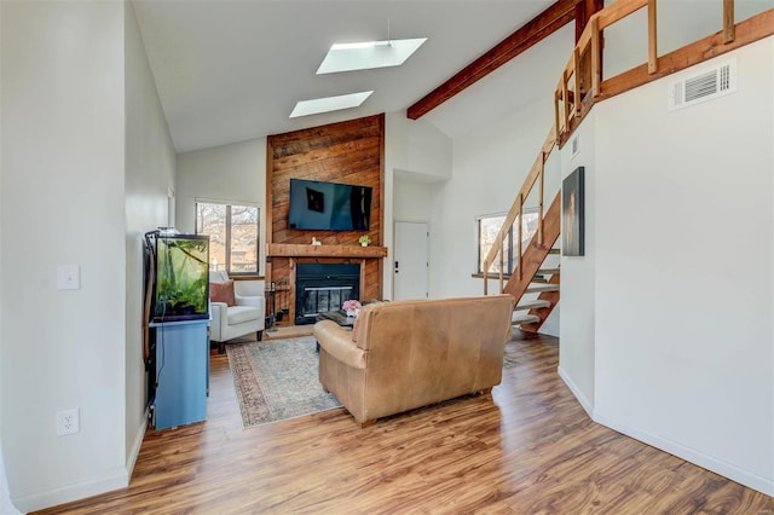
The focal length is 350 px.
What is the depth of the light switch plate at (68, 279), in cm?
169.0
